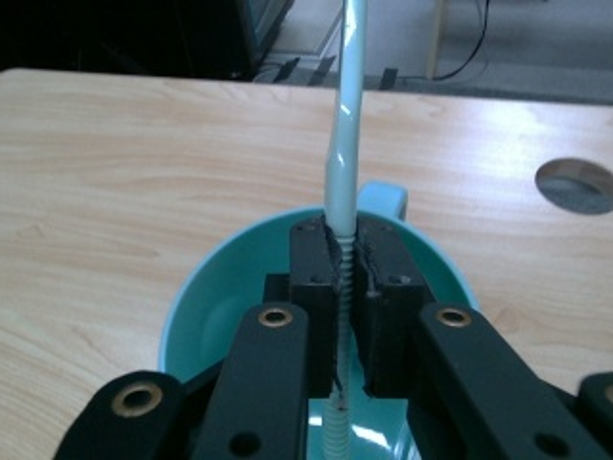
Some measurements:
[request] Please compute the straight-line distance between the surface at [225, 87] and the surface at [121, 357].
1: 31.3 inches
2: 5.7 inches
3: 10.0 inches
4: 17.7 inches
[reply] 3
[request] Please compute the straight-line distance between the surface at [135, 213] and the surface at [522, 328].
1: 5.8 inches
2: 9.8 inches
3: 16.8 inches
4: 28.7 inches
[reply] 2
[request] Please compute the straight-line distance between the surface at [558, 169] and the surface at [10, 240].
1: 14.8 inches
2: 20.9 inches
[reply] 1
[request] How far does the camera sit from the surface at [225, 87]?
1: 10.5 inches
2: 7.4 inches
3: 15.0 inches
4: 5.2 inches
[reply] 3
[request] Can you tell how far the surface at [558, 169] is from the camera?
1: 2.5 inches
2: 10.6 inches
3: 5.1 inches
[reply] 2
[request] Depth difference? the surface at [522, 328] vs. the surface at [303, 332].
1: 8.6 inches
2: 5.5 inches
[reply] 2
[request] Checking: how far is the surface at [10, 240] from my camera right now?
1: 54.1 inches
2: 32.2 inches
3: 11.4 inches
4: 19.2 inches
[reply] 3
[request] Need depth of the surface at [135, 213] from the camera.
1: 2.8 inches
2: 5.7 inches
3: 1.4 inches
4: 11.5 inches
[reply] 4
